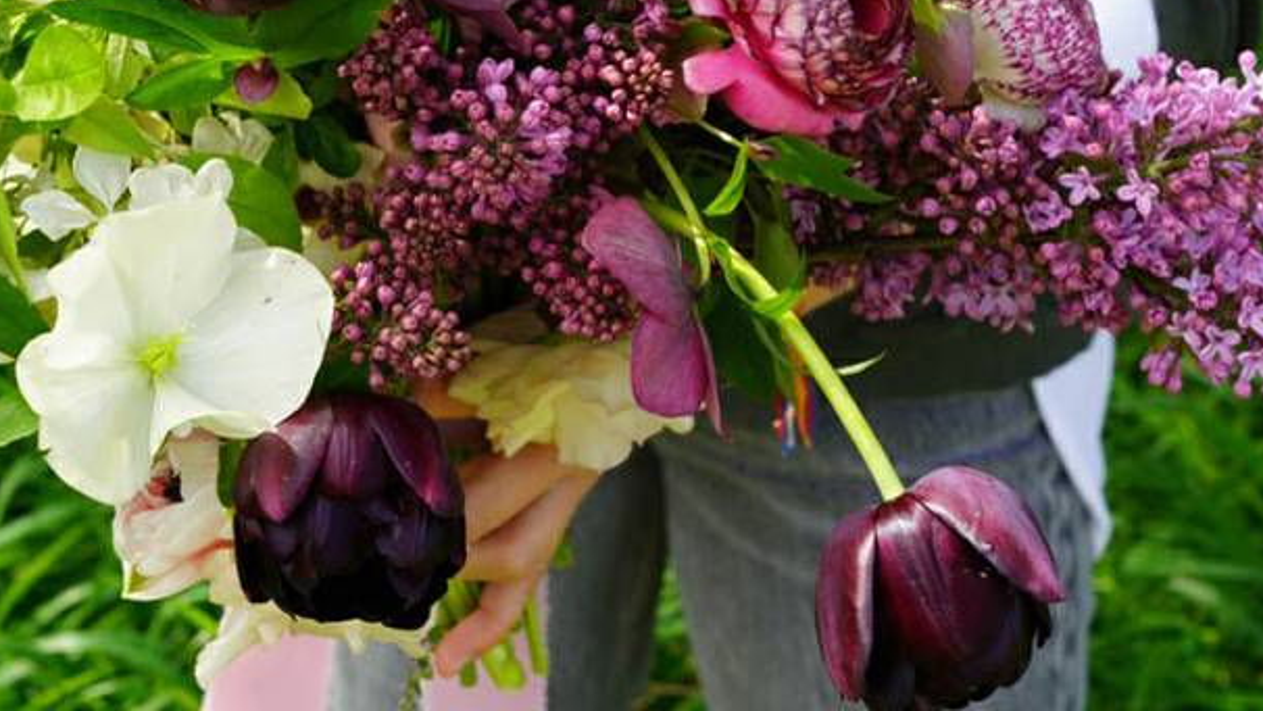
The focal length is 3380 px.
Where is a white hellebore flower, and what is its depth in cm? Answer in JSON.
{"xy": [169, 332], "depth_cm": 83.6}
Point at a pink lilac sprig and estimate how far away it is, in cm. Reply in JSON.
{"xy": [494, 167], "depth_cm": 86.4}
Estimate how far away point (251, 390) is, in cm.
83.9
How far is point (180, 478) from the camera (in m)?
0.92
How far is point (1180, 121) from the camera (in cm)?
88.2
